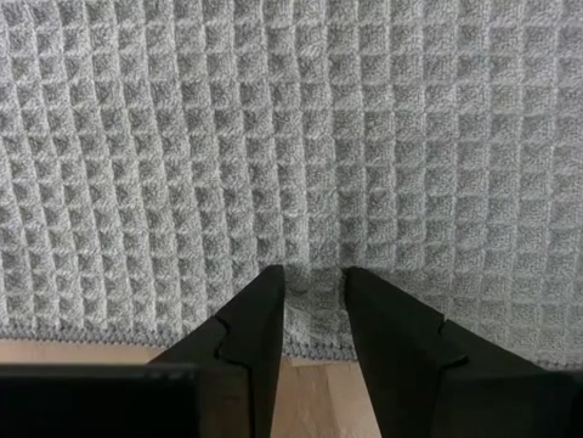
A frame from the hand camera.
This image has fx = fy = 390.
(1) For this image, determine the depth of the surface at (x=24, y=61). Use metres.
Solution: 0.091 m
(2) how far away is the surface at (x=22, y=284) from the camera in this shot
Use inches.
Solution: 4.1 in
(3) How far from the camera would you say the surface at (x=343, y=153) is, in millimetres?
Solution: 90 mm
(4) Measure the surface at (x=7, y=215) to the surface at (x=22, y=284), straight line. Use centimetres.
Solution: 1.9 cm
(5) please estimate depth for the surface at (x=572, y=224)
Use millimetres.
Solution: 91 mm
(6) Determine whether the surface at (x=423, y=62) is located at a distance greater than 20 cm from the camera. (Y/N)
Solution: N
